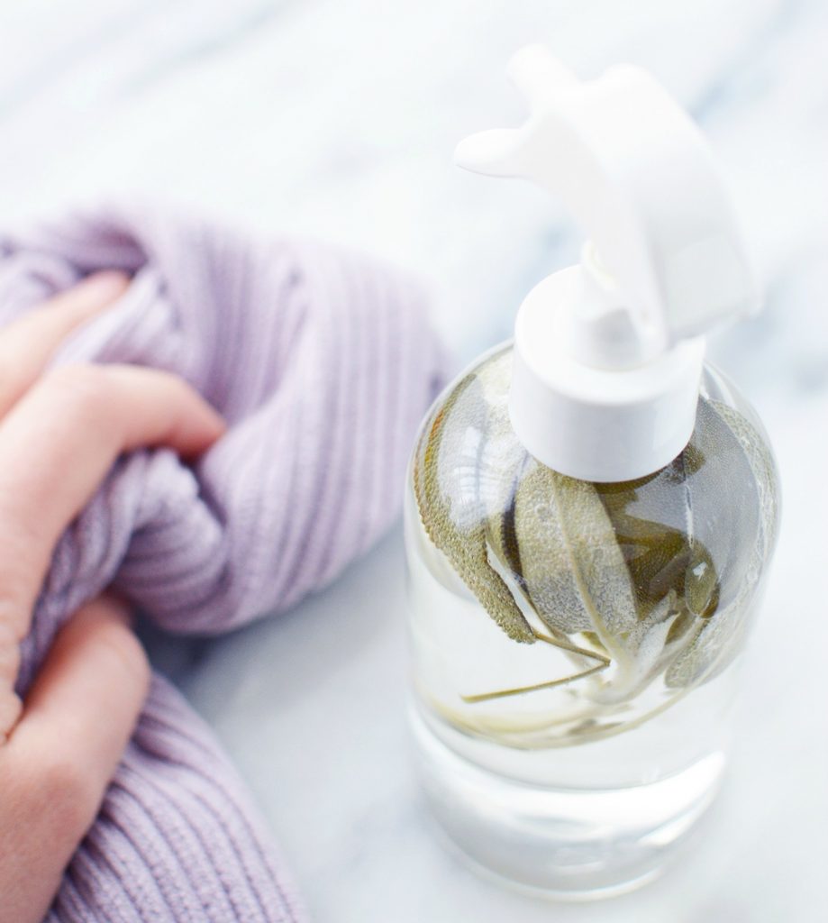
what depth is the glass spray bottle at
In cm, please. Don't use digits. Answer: thirty-five centimetres
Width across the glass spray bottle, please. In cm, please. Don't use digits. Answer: eight centimetres
